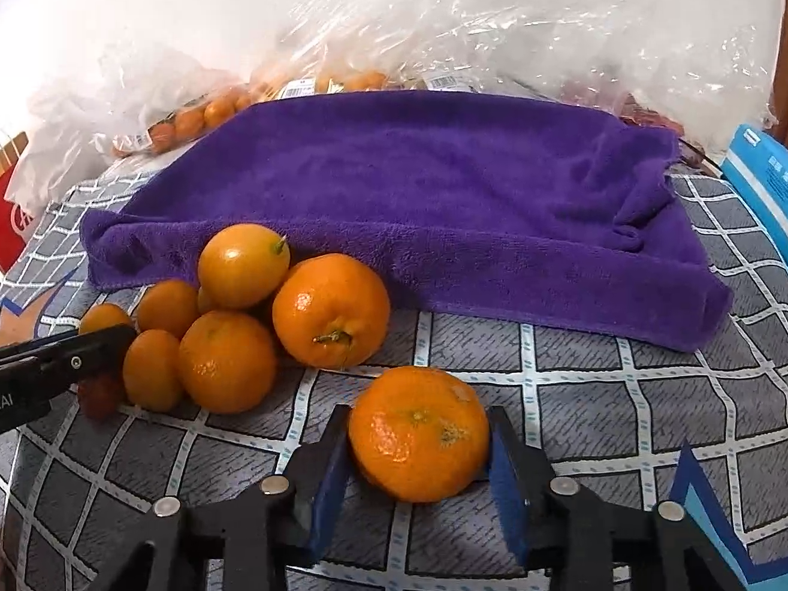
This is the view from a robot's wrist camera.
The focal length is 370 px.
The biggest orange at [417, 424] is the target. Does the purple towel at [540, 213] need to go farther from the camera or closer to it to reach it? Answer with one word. Closer.
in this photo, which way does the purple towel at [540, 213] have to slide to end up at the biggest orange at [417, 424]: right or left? Left.
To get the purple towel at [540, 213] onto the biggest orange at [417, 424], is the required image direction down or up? Down.
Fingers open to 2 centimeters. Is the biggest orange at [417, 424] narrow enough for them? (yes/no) No.
